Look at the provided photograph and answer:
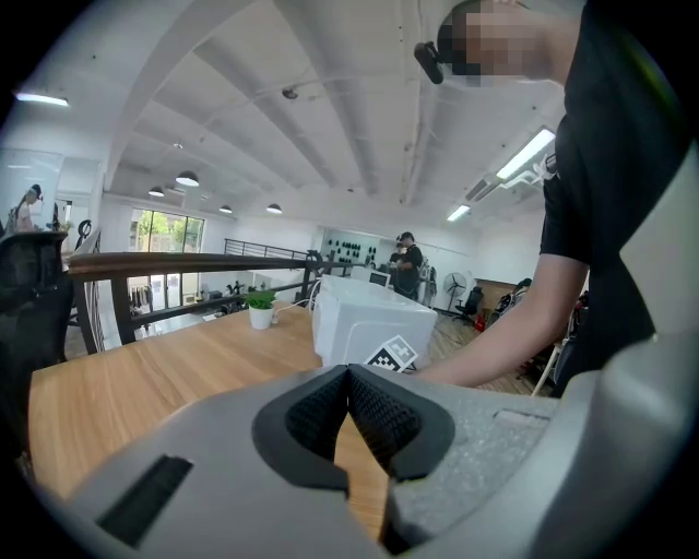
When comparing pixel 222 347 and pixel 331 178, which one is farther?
pixel 331 178

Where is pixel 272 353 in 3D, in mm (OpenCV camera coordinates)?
(-260, 248, 515)

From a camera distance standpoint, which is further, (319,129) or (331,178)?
(331,178)

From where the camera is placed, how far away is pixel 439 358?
212.1 cm

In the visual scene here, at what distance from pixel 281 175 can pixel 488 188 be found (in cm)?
559.2

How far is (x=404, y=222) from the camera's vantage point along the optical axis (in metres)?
4.957

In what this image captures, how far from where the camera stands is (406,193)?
4206mm

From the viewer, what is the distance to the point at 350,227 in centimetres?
537.0

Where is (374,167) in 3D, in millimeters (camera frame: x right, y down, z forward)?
(678, -2990, 3817)

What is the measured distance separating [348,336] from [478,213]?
17.287 ft

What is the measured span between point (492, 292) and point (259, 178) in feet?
26.624

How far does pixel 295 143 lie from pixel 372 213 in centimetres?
306.4

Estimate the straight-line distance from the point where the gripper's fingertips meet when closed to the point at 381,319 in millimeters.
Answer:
313

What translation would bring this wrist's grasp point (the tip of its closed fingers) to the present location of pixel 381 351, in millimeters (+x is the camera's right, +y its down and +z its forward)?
(58, 84, 197)

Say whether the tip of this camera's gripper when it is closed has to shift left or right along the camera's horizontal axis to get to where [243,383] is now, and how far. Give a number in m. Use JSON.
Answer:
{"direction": "left", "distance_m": 0.284}

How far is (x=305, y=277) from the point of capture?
5.064 ft

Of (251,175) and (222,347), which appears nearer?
(222,347)

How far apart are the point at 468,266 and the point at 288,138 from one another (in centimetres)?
601.6

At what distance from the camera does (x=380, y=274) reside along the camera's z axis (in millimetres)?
2540

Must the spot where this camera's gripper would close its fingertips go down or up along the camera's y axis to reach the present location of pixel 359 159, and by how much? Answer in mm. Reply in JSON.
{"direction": "up", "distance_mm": 3005}

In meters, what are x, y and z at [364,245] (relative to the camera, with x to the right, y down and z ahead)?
(0.535, -1.211, 5.434)

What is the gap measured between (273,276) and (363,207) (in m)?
3.806

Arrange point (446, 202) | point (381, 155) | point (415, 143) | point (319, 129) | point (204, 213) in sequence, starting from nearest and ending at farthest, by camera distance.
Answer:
point (415, 143), point (319, 129), point (381, 155), point (446, 202), point (204, 213)

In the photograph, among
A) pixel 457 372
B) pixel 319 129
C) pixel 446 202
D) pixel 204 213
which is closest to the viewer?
pixel 457 372

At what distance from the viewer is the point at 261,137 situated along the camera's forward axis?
3006mm

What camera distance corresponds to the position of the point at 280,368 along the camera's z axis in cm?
45.2

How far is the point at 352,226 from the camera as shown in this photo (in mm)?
5355
